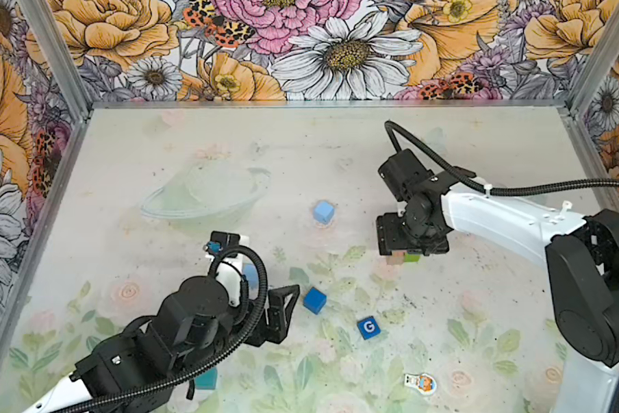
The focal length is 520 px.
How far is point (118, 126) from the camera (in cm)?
121.0
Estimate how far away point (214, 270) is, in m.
0.648
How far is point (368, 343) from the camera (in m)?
0.879
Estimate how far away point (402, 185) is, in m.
0.768
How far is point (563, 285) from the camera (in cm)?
51.8
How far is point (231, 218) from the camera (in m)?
1.041
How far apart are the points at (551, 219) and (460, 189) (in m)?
0.131
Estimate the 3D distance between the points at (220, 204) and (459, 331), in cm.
51.3
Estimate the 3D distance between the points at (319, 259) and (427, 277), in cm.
20.2
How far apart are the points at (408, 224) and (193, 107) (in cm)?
66.6
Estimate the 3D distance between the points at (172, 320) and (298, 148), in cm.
64.8
